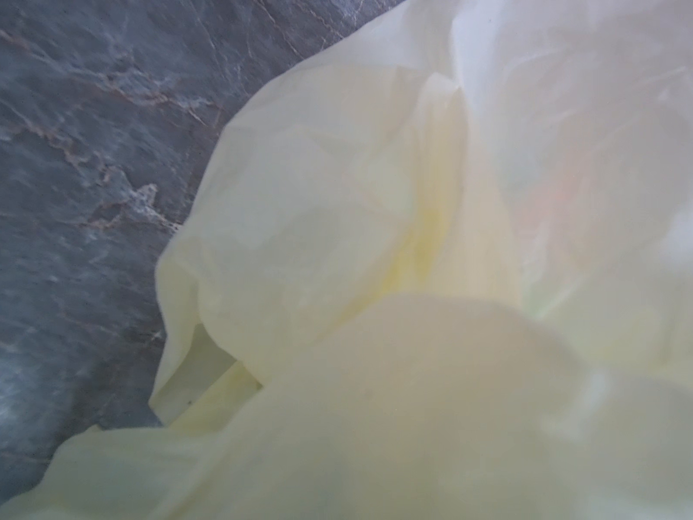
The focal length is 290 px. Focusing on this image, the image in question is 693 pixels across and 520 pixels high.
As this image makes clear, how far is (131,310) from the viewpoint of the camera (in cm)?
9.4

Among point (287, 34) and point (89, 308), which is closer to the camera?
point (89, 308)

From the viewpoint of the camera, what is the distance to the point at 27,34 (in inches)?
3.12

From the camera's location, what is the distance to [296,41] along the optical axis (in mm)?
115

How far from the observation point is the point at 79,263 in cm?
8.7

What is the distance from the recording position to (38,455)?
8.6cm

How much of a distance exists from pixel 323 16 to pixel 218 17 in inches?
1.69

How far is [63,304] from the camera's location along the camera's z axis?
8.6 centimetres

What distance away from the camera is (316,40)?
0.392 feet

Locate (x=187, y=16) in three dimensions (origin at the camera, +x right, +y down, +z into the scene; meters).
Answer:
(-0.051, -0.074, 0.096)

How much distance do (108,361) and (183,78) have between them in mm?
85

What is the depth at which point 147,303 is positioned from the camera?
0.096 meters

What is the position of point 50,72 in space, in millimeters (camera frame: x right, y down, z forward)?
(-78, -47, 82)

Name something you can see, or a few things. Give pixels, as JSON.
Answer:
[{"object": "plastic bag", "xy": [403, 225]}]

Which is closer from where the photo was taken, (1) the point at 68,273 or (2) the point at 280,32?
(1) the point at 68,273

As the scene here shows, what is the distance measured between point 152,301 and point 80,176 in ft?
0.125

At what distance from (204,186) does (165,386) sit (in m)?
0.062
